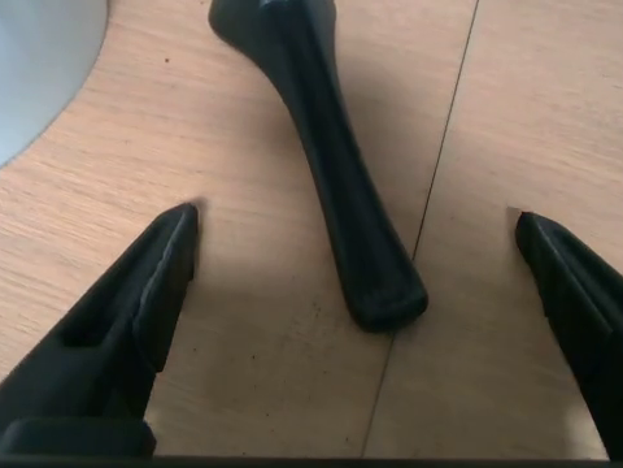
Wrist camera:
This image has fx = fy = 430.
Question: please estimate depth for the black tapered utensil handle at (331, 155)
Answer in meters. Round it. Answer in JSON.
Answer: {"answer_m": 0.14}

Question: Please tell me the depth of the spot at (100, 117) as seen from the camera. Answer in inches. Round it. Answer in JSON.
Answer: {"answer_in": 6}

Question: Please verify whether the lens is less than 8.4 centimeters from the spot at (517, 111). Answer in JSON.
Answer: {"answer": false}

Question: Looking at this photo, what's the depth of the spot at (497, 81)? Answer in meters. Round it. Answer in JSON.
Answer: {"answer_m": 0.16}

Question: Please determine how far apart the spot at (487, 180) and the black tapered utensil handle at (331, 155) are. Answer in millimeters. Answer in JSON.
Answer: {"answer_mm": 56}

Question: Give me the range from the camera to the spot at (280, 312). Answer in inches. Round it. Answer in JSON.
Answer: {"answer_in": 5}

